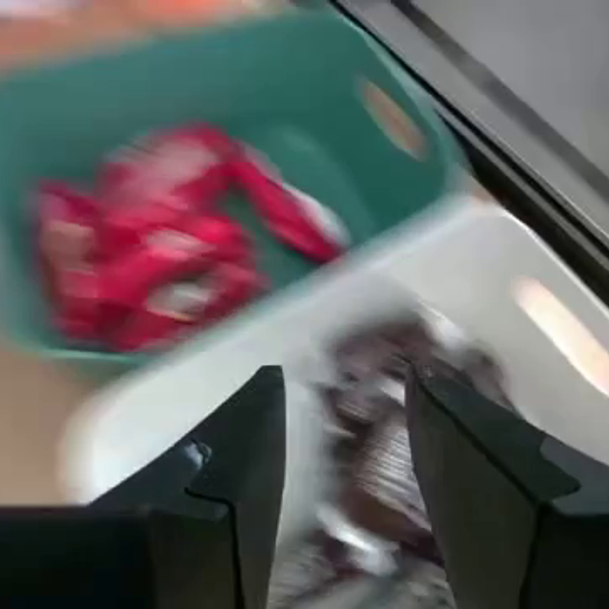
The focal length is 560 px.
wrist-cam end effector alignment to the teal basket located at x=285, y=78 ... Left 23 mm / up 64 mm
forward gap from fingertips along the gripper's pointing direction to the teal basket ... 237 mm
